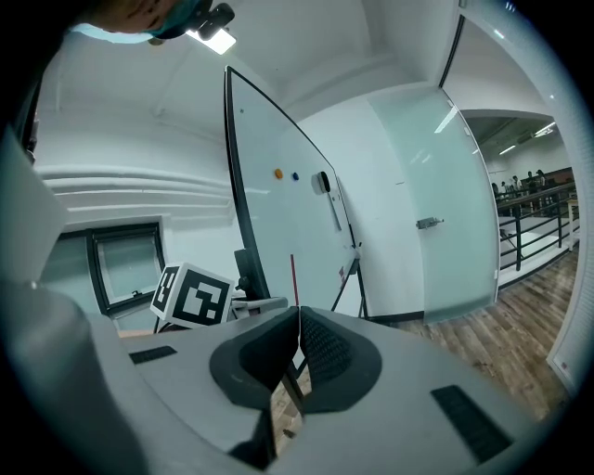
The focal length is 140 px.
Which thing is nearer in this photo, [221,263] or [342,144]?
[342,144]

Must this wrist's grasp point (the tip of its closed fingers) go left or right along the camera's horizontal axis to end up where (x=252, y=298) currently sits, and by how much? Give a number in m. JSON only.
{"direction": "left", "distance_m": 0.073}

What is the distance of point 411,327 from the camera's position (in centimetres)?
105.5

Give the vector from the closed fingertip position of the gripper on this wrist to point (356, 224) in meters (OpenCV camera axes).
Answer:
(0.582, -0.177, 1.210)

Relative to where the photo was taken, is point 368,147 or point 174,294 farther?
point 368,147

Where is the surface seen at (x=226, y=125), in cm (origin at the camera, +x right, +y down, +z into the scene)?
(-15.3, -24.0, 23.4)

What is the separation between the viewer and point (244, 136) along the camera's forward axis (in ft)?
0.886

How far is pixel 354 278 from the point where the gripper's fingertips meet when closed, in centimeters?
146.7

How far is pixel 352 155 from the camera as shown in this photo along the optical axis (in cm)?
123.9

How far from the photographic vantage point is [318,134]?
4.507 ft

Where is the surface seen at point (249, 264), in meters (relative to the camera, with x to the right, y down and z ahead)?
(-0.083, 0.046, 0.227)

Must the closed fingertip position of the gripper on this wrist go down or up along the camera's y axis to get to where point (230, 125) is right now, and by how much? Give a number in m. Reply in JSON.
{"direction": "up", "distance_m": 0.294}

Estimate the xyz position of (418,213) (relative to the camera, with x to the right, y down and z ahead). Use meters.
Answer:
(1.063, -0.212, 1.015)

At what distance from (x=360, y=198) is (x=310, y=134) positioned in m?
0.951

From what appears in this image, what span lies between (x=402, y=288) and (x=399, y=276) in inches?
5.72

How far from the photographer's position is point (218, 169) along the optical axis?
2063 millimetres

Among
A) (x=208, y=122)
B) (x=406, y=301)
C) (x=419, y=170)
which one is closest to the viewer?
(x=419, y=170)

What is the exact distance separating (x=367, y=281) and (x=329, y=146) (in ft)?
4.893

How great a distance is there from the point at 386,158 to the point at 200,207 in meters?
2.355

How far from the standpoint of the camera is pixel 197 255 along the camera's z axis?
5.341ft

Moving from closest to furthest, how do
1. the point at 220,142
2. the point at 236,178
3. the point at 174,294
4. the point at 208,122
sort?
the point at 174,294, the point at 236,178, the point at 208,122, the point at 220,142

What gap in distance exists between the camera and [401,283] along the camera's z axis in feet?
3.786

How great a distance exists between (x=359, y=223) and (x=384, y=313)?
3.310ft

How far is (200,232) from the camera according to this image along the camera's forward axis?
172.7 centimetres

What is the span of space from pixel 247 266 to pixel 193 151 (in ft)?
8.320

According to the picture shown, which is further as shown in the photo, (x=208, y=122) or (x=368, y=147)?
(x=208, y=122)

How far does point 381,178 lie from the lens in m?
1.138
